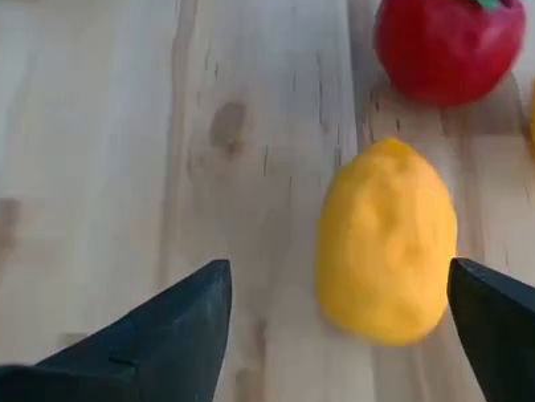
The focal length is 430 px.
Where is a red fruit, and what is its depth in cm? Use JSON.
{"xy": [450, 17], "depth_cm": 16.7}
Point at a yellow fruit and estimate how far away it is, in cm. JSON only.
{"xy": [386, 224], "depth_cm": 14.5}
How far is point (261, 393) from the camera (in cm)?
17.2
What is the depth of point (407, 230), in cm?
14.4
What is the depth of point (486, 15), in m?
0.17
